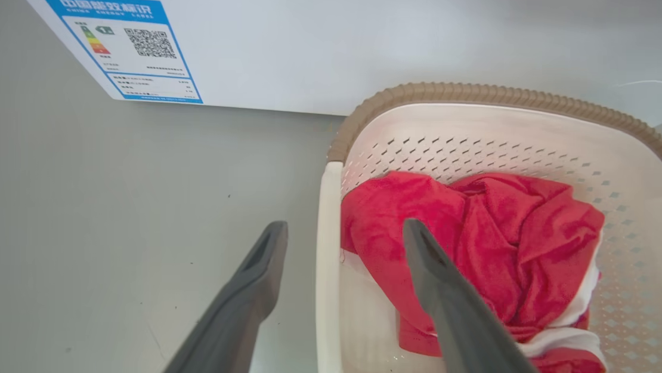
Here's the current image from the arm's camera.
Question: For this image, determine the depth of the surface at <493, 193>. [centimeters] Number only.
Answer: 25.4

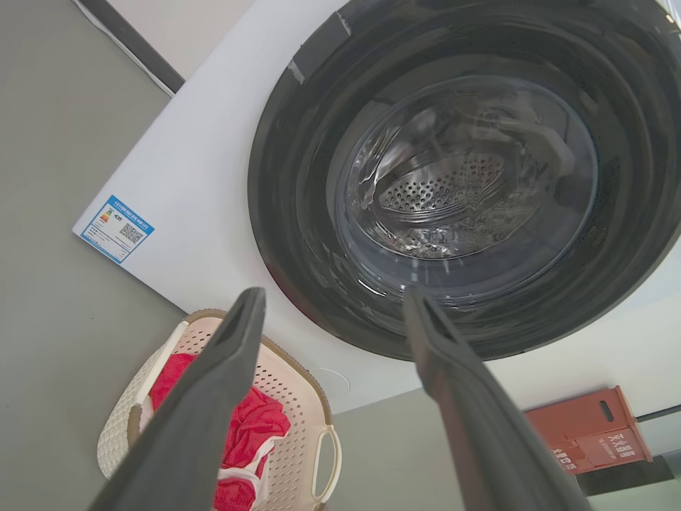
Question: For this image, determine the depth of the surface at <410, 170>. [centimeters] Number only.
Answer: 43.4

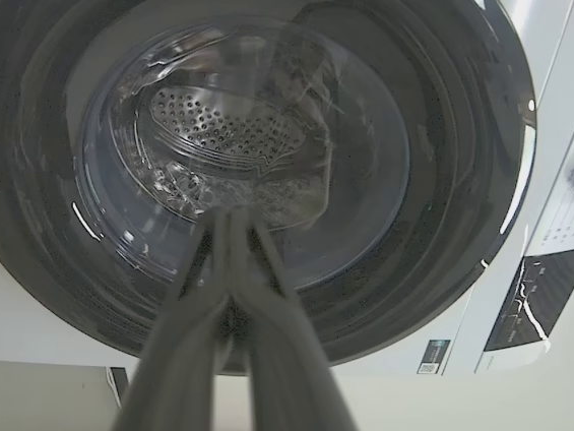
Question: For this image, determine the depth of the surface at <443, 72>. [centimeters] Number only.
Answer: 37.2

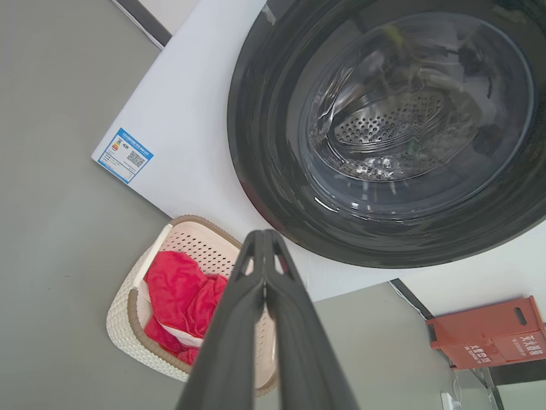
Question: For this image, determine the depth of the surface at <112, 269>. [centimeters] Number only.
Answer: 49.2

